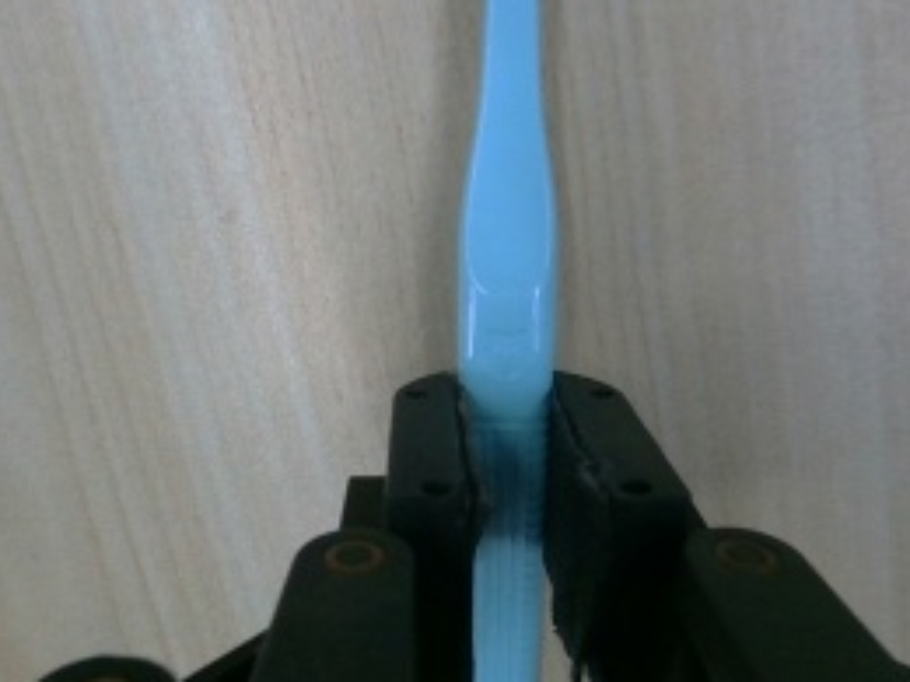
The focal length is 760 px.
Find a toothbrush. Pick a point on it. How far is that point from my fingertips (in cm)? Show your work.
Where the fingertips would meet: pixel (506, 432), depth: about 11.4 cm
Toothbrush: pixel (505, 225), depth: about 8.5 cm
Forward = object depth - fingertip depth = 8.5 - 11.4 = -2.9 cm
Right of the fingertips: about -0.2 cm
Down from the fingertips: about -2.5 cm
Straight-line distance = sqrt(forward^2 + right^2 + down^2) = sqrt((-2.9)^2 + (-0.2)^2 + (-2.5)^2) = 3.8 cm
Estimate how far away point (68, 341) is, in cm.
11.1
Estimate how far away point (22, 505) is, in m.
0.118
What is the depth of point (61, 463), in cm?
11.6
